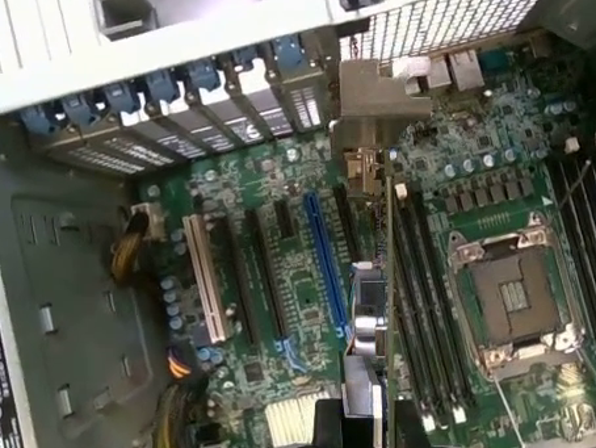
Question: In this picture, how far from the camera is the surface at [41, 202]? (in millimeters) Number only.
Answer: 262

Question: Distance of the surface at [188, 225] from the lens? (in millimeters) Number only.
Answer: 351

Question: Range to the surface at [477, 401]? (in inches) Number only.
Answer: 13.2

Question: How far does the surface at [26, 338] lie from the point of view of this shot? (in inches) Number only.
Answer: 8.9

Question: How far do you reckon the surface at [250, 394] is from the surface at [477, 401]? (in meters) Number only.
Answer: 0.151

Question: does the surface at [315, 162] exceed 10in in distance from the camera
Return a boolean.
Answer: True

